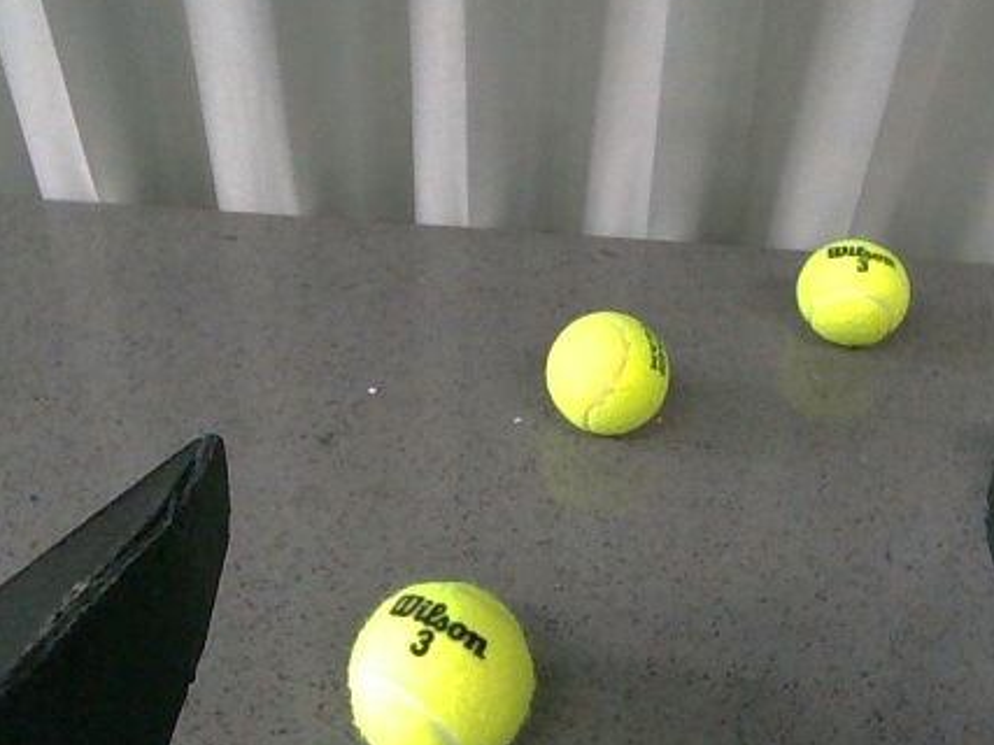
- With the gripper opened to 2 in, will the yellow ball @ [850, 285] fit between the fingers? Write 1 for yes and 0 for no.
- 0
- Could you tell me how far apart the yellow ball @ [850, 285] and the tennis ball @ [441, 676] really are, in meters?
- Looks like 0.373 m.
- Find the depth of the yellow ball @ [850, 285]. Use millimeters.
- About 578 mm.
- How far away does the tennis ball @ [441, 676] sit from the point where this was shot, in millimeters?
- That's 320 mm.
